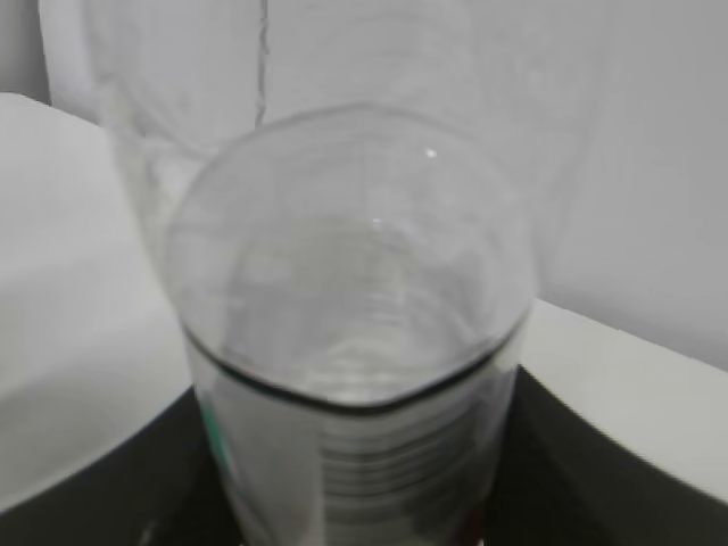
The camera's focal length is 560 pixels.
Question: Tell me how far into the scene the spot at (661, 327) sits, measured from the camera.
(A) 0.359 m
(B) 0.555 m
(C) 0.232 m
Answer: A

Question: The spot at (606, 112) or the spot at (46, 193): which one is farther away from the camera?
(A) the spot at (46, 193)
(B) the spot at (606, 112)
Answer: A

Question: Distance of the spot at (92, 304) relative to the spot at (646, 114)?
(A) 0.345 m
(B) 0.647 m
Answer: A

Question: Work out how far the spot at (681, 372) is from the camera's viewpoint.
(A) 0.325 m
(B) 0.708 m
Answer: A

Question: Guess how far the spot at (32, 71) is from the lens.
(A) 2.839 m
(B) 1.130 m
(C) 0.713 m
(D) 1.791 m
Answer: C

